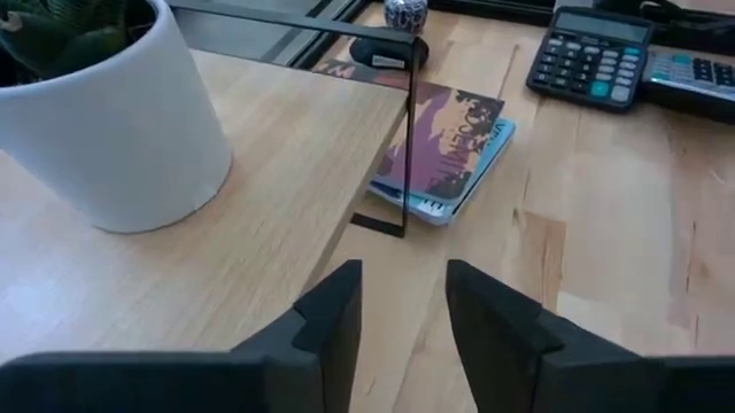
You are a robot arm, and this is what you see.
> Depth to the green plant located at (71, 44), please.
11.5 cm.
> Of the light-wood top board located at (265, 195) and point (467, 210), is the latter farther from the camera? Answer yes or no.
Yes.
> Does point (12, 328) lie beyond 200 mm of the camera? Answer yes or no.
No.
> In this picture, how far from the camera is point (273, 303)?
14.1 cm.
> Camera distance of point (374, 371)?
26.2 cm.
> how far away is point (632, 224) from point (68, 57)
39.8 cm.
